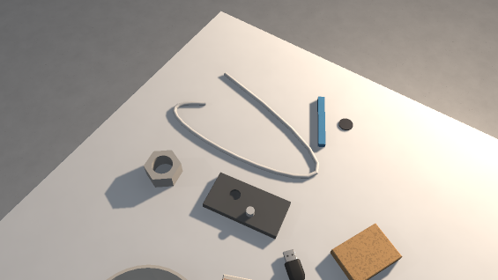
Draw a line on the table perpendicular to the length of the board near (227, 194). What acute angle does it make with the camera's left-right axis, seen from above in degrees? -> 68
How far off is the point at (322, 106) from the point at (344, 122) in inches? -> 1.4
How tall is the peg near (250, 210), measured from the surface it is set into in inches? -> 0.3
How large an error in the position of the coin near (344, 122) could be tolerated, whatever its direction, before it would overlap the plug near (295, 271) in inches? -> 7.0
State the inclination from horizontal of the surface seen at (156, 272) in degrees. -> 69
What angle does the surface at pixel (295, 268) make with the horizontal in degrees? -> 1
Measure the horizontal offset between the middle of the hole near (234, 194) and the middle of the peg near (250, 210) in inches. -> 1.1
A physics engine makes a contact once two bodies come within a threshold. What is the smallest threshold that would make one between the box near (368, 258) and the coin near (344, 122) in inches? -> 5.2
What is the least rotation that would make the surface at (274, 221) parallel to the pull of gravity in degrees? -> 90
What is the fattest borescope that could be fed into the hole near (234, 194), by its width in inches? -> 0.5
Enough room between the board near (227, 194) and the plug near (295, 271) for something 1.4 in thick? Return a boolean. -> False
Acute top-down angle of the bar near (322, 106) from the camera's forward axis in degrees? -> 3
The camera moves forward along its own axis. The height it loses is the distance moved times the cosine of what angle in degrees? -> 33
